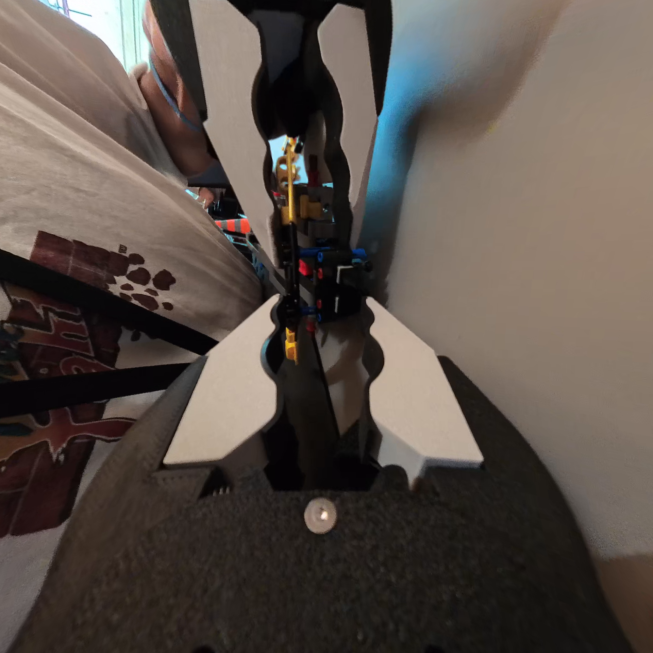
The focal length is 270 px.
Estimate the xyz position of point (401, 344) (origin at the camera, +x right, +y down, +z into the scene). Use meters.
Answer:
(0.027, 0.007, 0.098)

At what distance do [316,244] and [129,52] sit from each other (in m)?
6.426

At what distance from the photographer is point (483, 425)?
0.229ft

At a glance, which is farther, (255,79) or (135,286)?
(135,286)

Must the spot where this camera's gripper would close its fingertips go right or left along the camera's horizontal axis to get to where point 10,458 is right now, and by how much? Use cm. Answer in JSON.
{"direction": "left", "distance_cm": 13.6}

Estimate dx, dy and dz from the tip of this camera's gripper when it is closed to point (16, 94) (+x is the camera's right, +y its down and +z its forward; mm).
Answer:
(-197, -133, 22)

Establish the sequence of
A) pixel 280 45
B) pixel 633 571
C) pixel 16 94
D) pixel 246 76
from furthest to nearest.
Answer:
pixel 16 94 > pixel 280 45 > pixel 246 76 > pixel 633 571

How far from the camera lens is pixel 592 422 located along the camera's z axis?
7.1 centimetres

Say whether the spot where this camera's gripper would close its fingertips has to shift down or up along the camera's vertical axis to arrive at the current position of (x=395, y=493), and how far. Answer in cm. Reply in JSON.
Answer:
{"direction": "down", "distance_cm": 4.7}

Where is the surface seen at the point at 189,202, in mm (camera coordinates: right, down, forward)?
(-125, -113, 251)

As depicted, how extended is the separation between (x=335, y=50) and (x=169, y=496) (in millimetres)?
167

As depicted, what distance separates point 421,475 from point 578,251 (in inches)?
3.00

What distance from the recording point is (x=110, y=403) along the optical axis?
0.145 metres

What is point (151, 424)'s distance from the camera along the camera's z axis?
7.0 cm

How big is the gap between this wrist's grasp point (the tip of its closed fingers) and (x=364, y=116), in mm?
87

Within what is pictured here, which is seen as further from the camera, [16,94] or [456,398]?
[16,94]

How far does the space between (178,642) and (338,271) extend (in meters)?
0.121

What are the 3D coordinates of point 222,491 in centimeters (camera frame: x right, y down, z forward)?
(-2.5, 3.9, 6.5)

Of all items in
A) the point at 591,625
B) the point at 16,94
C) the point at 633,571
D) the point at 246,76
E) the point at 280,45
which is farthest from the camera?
the point at 16,94

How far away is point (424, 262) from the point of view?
0.426 feet

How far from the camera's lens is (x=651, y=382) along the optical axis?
0.207 ft

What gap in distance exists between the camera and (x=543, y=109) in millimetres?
90

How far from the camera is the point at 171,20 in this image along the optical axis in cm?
10.0

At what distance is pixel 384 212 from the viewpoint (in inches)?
6.42

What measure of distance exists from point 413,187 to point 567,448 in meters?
0.127

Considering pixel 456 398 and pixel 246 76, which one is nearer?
pixel 456 398

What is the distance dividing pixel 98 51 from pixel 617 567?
0.424 m
